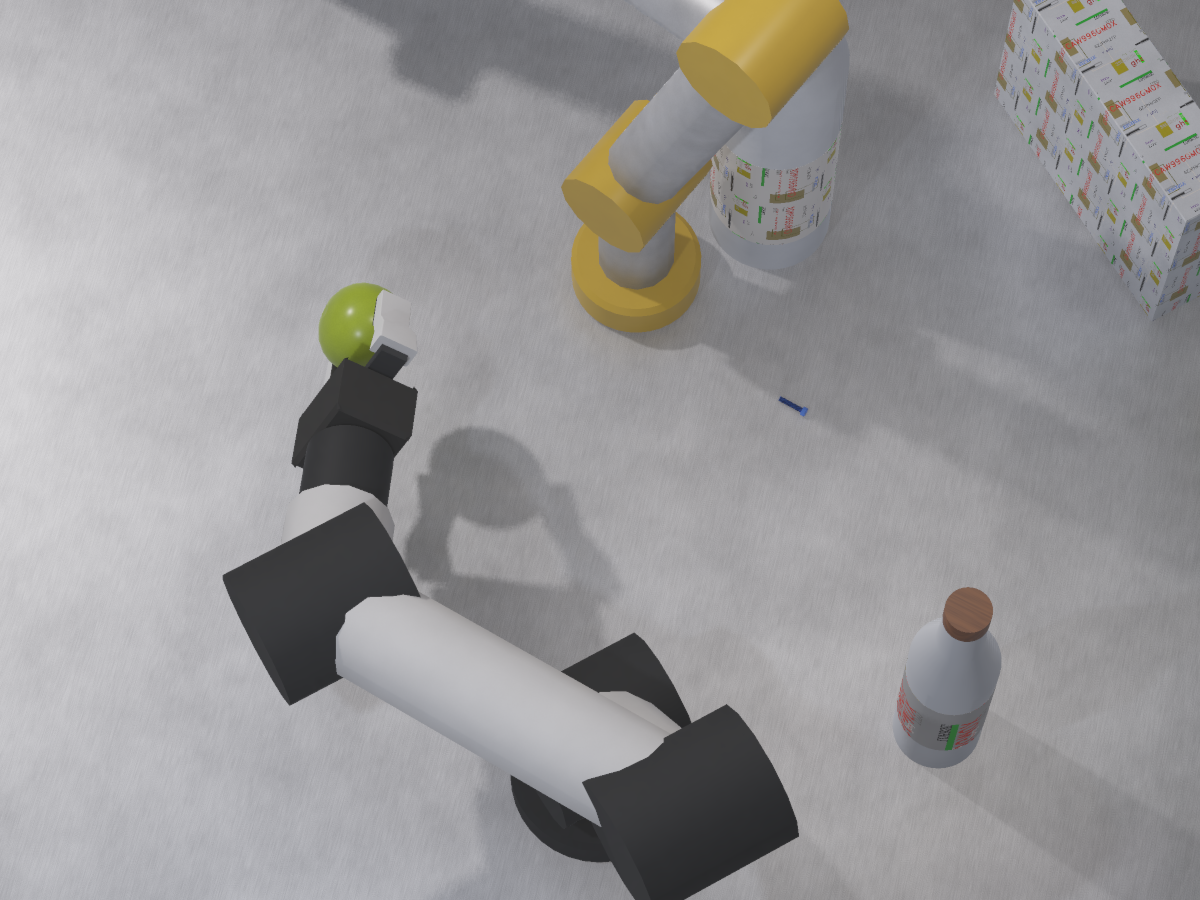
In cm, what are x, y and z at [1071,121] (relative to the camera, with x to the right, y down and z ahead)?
(33.1, -23.1, 236.4)

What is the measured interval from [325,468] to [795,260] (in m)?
0.443

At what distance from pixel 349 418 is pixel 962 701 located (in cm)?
43.4

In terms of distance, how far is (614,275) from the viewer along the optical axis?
2.373 metres

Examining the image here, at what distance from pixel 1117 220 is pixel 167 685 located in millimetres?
739

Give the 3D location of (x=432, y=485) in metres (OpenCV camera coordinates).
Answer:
(-0.118, 0.025, 2.362)

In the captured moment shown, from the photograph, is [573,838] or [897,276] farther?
[897,276]

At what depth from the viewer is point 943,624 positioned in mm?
2092

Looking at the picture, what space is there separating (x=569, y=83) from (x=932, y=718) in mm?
586

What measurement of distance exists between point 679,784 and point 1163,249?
0.592m

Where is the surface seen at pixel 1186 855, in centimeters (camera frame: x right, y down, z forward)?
(39.3, 27.2, 225.5)

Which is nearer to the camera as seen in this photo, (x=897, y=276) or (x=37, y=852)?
(x=37, y=852)

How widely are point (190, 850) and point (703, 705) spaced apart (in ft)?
1.183

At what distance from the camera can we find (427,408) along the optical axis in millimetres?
2385

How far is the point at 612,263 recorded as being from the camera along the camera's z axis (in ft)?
7.733

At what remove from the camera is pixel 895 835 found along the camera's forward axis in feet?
7.420

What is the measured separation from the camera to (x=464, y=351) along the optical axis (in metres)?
2.402

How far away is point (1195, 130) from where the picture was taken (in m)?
2.288

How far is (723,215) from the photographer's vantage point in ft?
7.822

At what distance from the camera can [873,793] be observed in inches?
89.49
